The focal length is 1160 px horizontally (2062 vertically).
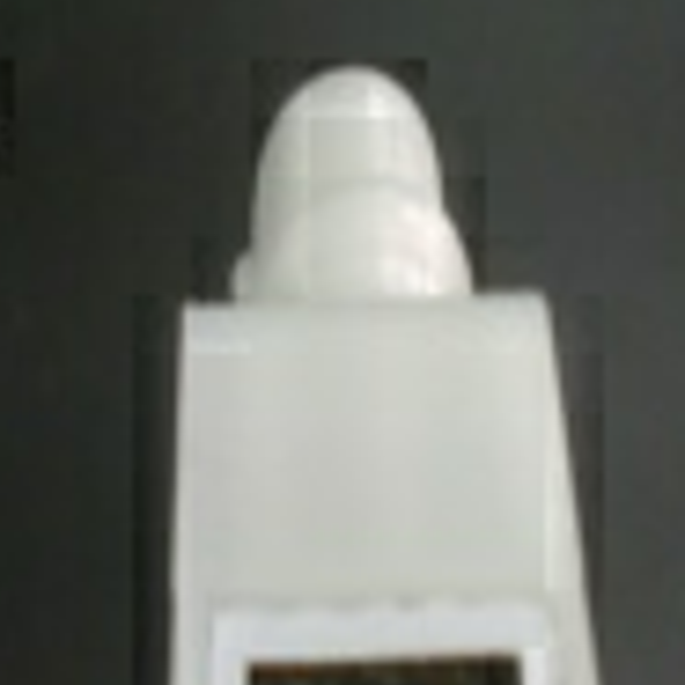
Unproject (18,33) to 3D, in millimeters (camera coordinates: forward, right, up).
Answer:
(209, -58, 31)

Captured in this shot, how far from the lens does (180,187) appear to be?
208 mm

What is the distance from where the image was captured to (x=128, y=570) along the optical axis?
187 millimetres

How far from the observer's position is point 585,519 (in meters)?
0.207

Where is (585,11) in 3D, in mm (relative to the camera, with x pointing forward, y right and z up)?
(238, 49, 37)

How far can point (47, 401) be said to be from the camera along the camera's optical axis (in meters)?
0.192

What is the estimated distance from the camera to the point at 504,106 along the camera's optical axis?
227 millimetres

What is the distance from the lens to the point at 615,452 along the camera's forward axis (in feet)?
0.696

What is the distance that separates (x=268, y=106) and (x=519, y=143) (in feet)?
0.159

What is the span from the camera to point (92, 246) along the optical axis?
201mm

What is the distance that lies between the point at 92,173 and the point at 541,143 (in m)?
0.085

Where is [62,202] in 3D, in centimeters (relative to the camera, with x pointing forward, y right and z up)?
(20.2, -4.8, 1.4)

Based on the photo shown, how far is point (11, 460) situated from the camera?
18.8 cm

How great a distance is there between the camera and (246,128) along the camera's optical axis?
8.41 inches

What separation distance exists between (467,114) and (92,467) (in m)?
0.082
